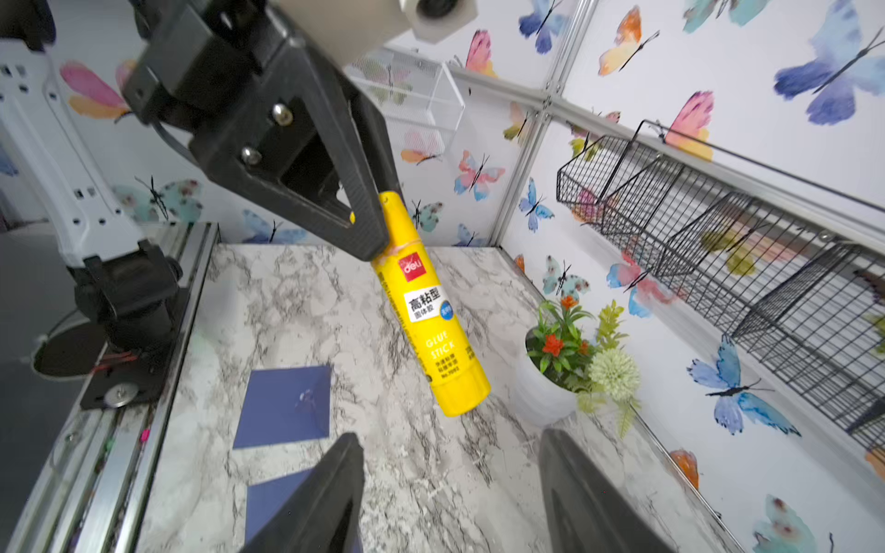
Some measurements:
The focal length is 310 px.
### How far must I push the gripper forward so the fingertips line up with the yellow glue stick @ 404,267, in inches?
That'd be 1.6 in.

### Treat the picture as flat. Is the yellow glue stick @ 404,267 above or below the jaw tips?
The yellow glue stick @ 404,267 appears above the jaw tips in the picture.

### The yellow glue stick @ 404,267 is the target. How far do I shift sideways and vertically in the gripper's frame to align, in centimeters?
You'd move 1.6 cm to the left and 3.9 cm up.

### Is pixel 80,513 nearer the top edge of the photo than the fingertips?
No.

